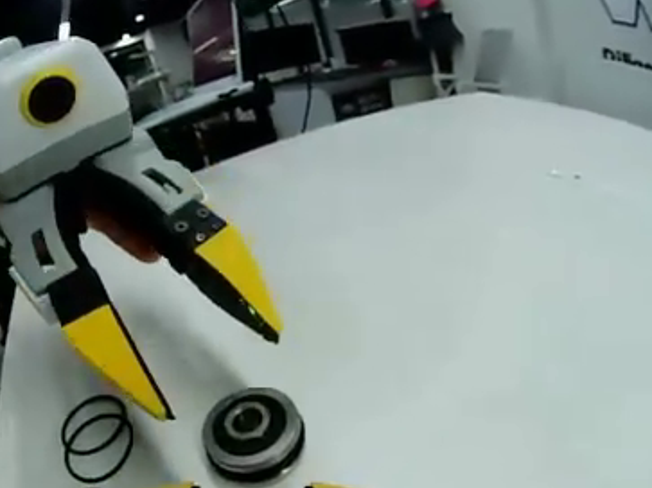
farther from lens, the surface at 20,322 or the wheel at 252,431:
The surface at 20,322
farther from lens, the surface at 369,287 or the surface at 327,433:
The surface at 369,287
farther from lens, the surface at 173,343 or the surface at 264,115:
The surface at 264,115
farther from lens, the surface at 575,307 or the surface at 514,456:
The surface at 575,307
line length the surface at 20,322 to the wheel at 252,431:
295 millimeters
